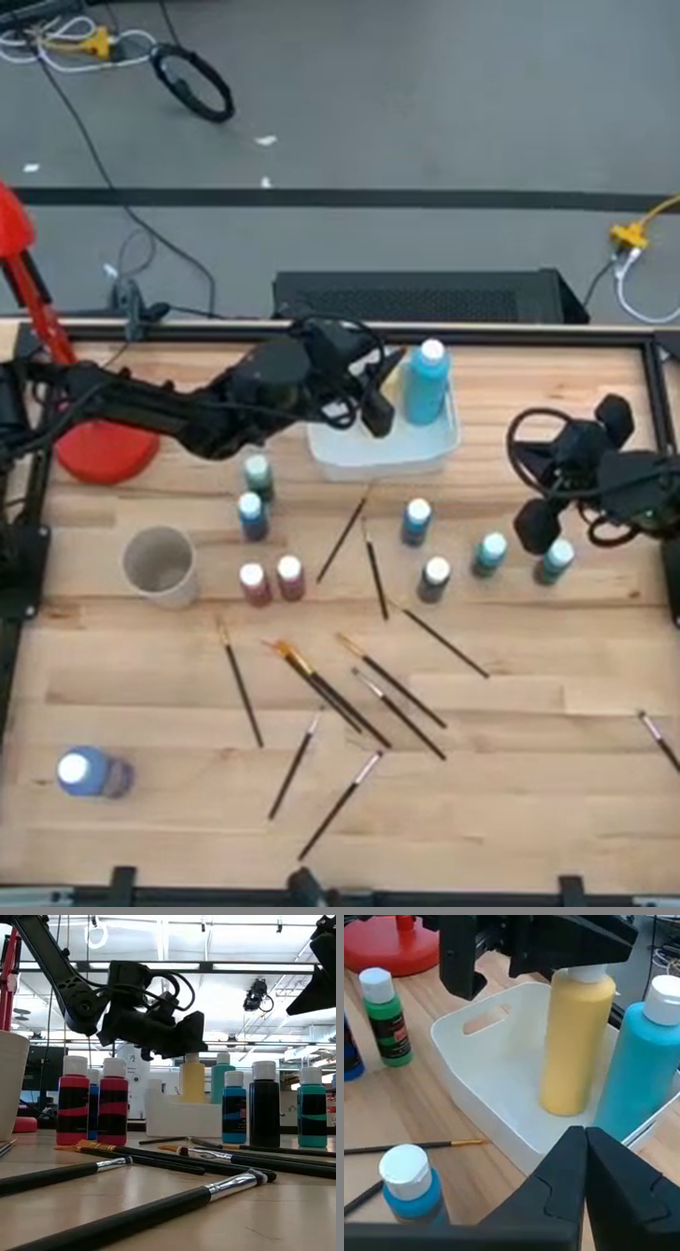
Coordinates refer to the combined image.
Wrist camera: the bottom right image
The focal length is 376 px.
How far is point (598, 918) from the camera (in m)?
0.263
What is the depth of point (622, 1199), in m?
0.068
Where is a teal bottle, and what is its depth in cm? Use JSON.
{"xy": [645, 1065], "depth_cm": 26.4}
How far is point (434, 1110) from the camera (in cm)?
36.7
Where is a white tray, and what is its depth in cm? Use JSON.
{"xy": [489, 1065], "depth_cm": 41.3}
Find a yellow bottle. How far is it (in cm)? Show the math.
Position in the image: (574, 1042)
Edge pixels: (546, 1037), (601, 1043)
Size in pixels = sqrt((601 - 546)^2 + (1043 - 1037)^2) = 55 px
Real size: about 4.5 cm
Distance from the camera = focal length * real size / size in pixels = 376 * 4.5 / 55 = 30.8 cm
